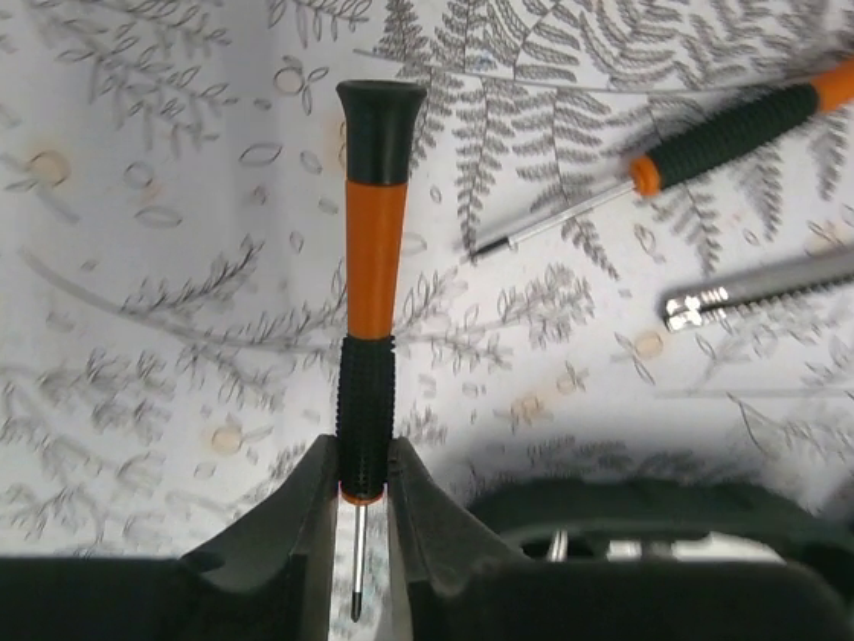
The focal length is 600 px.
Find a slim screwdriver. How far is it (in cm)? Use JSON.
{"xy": [749, 125], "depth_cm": 14.7}
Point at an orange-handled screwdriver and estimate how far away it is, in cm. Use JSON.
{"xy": [380, 107], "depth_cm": 10.0}
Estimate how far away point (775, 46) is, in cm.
15.0
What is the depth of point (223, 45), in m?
0.141
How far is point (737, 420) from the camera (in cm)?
19.8
